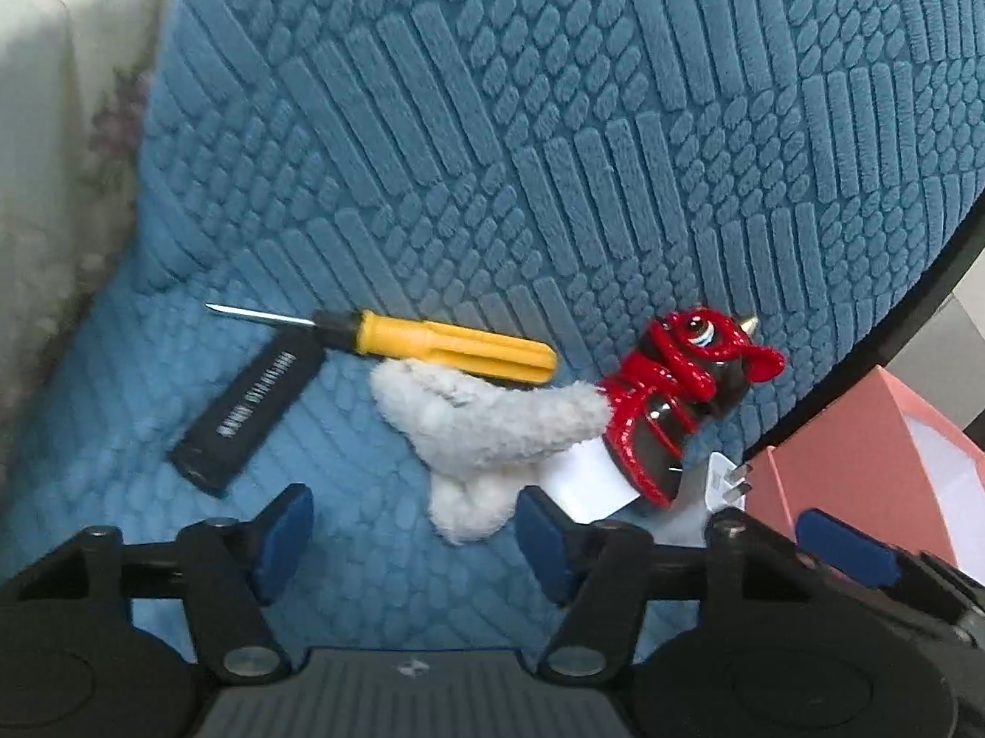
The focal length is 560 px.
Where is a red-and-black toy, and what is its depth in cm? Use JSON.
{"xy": [693, 366], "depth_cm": 23.1}
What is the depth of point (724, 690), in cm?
5.0
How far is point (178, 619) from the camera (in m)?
0.15
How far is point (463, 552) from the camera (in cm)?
22.0
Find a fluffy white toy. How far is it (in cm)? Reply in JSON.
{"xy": [480, 436], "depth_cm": 18.9}
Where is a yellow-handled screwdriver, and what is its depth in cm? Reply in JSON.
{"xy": [365, 333], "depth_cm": 25.1}
